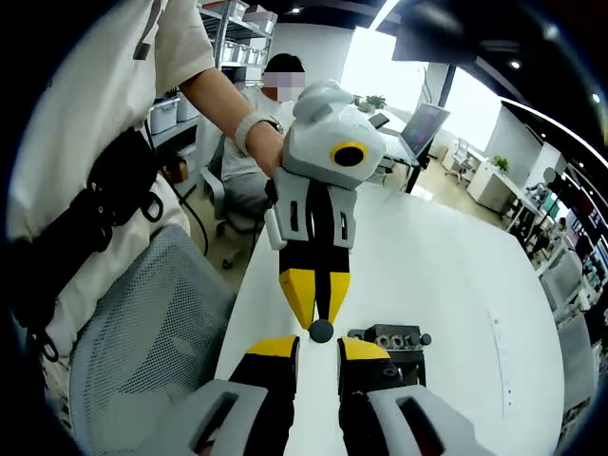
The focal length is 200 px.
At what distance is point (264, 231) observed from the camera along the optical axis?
41.7 cm

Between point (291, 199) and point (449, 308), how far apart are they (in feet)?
1.33

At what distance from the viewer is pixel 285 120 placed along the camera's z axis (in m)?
0.94

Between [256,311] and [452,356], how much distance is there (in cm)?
37.2

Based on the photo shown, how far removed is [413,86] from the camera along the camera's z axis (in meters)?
2.73

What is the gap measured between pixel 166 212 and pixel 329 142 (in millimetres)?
209

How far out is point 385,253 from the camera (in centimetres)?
43.2

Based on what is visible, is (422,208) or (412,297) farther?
(422,208)

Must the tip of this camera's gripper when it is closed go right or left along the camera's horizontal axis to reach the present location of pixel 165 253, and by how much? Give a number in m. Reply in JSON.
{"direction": "left", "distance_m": 0.188}

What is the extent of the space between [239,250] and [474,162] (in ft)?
14.44

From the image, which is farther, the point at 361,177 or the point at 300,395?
the point at 300,395

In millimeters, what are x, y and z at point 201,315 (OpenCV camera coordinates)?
(-170, 113, 257)

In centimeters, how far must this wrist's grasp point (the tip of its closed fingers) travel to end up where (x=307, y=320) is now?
2.2

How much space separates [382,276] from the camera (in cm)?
38.4

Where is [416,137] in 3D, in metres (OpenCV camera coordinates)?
(0.407, -0.414, 0.650)

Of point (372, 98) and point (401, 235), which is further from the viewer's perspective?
point (372, 98)

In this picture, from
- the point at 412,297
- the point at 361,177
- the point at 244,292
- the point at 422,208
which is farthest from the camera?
the point at 422,208

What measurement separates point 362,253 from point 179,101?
1.72 m

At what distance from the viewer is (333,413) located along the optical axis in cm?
20.0

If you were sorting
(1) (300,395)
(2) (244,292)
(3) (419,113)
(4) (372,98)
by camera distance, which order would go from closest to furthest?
(1) (300,395)
(2) (244,292)
(3) (419,113)
(4) (372,98)

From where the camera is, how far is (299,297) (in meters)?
0.14

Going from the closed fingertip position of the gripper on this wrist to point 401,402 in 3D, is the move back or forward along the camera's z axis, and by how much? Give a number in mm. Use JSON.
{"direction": "back", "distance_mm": 78}

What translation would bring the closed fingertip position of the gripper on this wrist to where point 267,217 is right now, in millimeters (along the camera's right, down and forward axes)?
(-41, -81, 33)

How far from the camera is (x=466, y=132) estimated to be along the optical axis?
302.3 centimetres

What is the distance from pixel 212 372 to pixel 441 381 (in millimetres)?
391

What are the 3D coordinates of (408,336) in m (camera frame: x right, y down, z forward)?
(0.137, 0.140, 0.248)

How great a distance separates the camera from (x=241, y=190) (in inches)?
33.25
